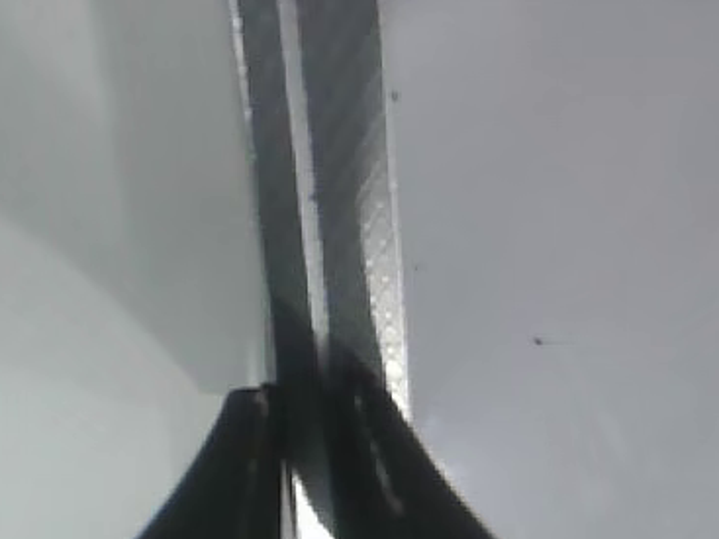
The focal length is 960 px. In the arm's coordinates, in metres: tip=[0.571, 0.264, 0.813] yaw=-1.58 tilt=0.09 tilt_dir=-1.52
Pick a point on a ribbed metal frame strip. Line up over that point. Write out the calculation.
Ribbed metal frame strip: pixel (332, 122)
Where the gripper would land: (297, 379)
Gap right in the picture ≈ 0.004 m
Gap up in the picture ≈ 0.039 m
Picture right, in the arm's axes = (cos(yaw), sin(yaw)) = (cos(-1.58), sin(-1.58)) = (-0.009, -1.000)
Picture up, in the arm's axes = (-sin(yaw), cos(yaw)) = (1.000, -0.009)
Move = gap right * picture right + gap up * picture up = 0.004 * (-0.009, -1.000) + 0.039 * (1.000, -0.009) = (0.039, -0.004) m
New position = tip + move = (0.571, 0.264) + (0.039, -0.004) = (0.610, 0.260) m
Length of the move = sqrt(0.039^2 + (-0.004)^2) = 0.039 m
Lined up before moving (within 0.02 m)? 0.039 >= 0.02, so no
